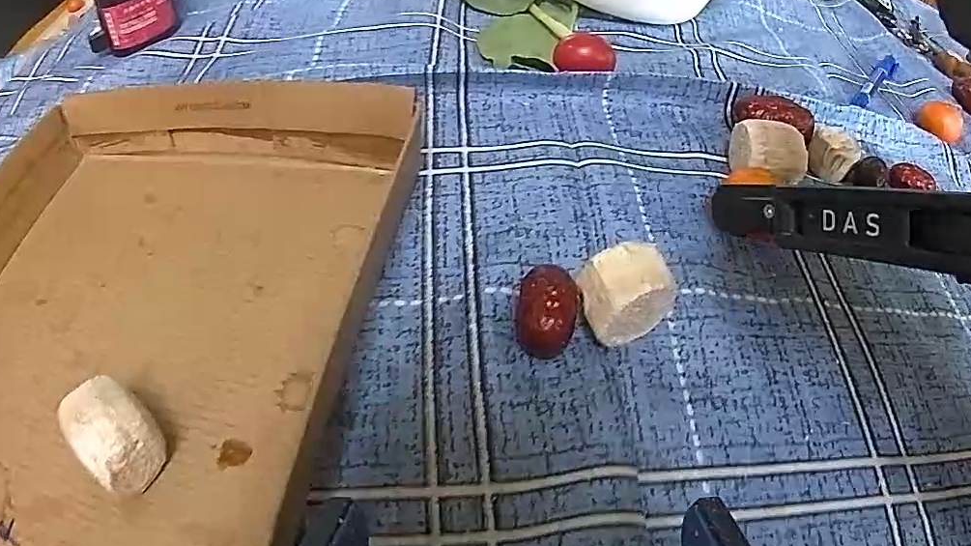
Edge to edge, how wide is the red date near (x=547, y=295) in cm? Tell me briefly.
The red date near (x=547, y=295): about 2.0 centimeters.
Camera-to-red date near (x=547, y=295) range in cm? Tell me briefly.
Close to 18.9 centimeters.
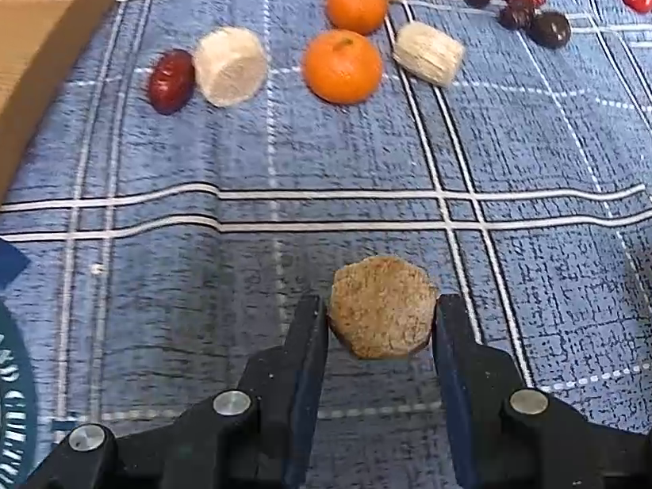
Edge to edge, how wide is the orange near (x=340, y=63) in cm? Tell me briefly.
The orange near (x=340, y=63): about 3.6 centimeters.
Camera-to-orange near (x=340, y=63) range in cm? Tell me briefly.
Close to 20.8 centimeters.
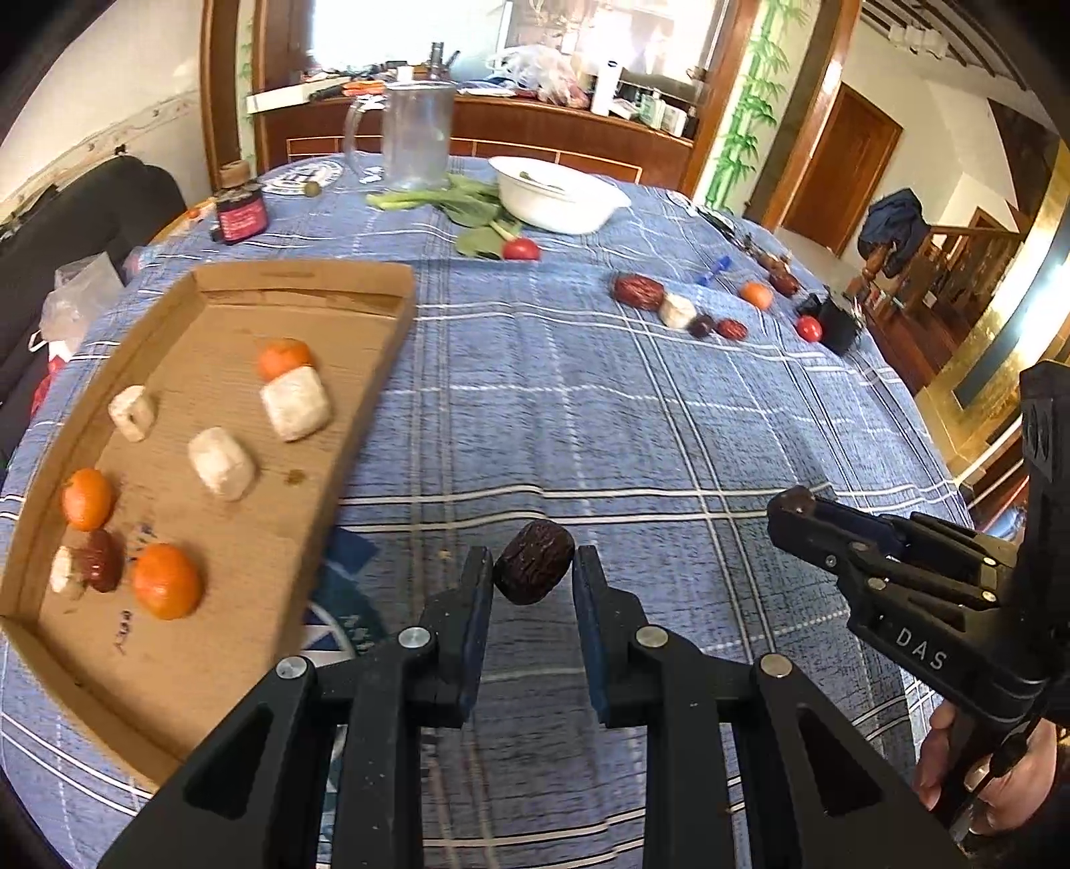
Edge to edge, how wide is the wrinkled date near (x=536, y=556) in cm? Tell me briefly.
The wrinkled date near (x=536, y=556): about 1.9 centimeters.
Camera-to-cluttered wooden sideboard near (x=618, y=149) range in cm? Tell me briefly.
Close to 76.1 centimeters.
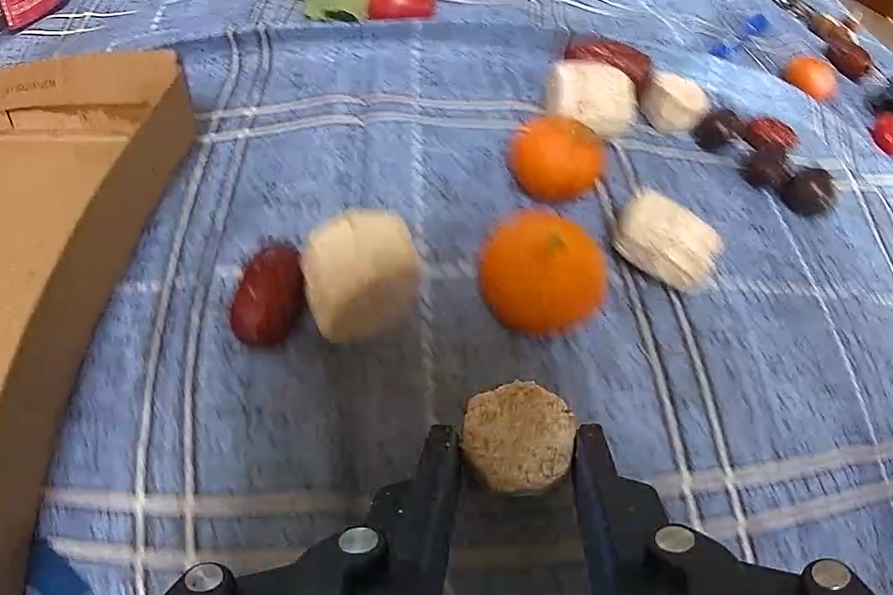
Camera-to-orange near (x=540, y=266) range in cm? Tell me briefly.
Close to 13.6 centimeters.
